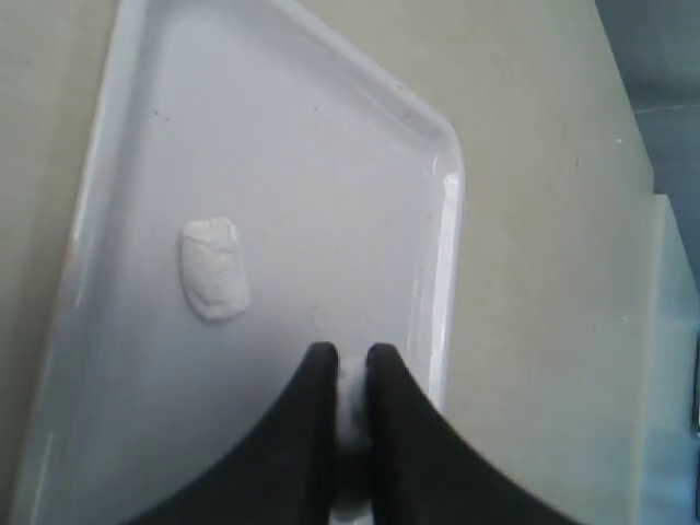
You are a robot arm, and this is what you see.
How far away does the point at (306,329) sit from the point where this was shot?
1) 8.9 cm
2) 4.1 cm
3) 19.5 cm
3
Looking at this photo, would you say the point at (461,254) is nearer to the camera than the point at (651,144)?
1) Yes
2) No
1
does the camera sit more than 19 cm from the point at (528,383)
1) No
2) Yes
2
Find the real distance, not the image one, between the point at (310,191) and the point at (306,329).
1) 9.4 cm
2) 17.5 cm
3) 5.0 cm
3
